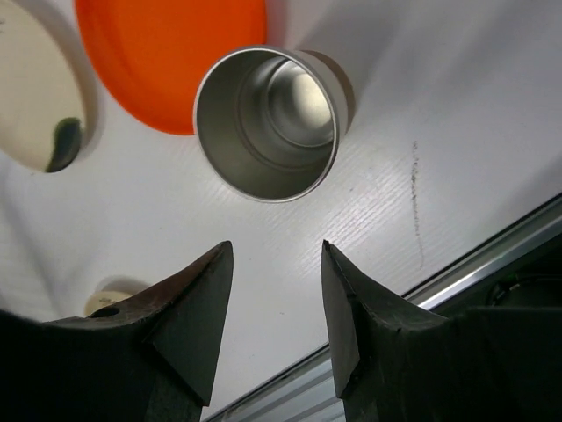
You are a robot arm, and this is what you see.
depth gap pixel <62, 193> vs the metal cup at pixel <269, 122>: 11.6 centimeters
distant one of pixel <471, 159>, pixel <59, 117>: pixel <59, 117>
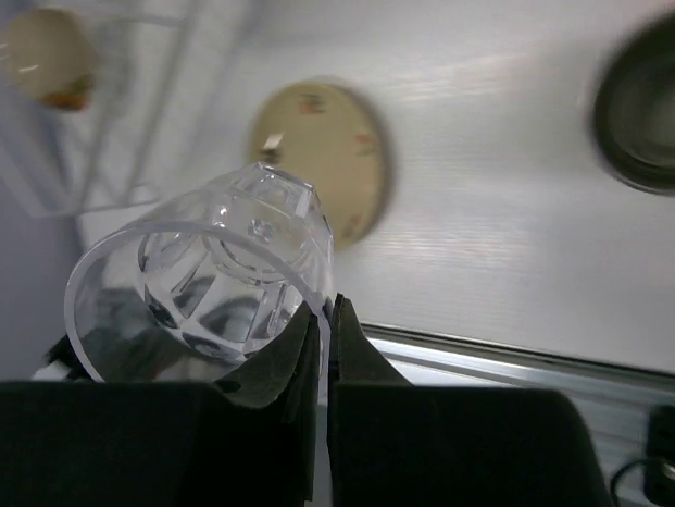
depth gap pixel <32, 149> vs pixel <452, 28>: 37.0 centimeters
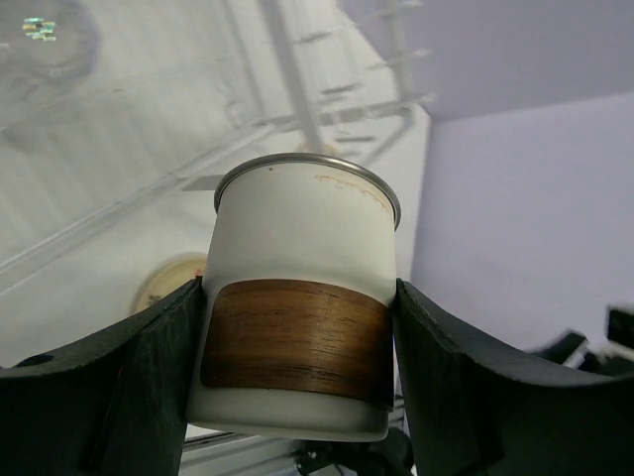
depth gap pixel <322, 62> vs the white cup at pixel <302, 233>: 53.0 centimeters
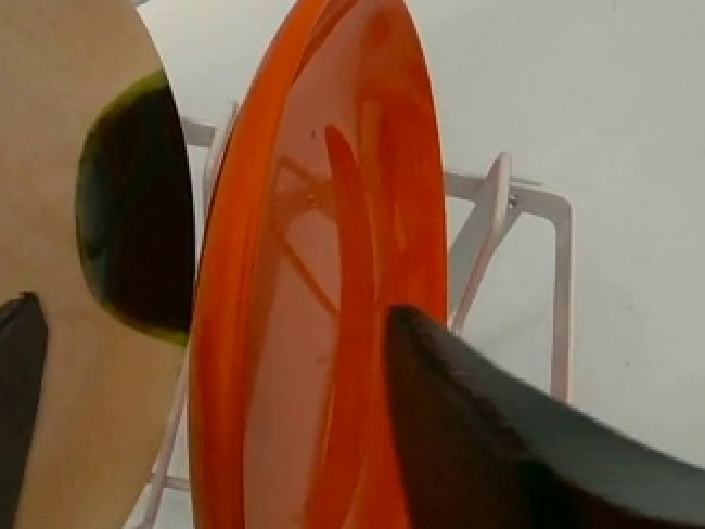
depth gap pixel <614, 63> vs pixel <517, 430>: 49.7 centimeters
